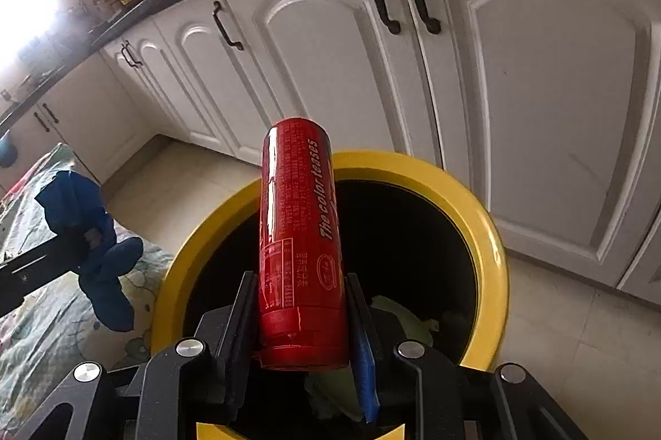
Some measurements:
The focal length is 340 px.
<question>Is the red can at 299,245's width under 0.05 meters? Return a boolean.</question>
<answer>true</answer>
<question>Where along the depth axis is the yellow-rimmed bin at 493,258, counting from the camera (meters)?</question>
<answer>0.189 meters</answer>
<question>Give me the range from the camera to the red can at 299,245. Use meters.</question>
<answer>0.104 meters</answer>
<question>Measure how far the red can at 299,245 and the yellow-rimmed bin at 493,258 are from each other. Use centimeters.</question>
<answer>15.0 centimeters</answer>
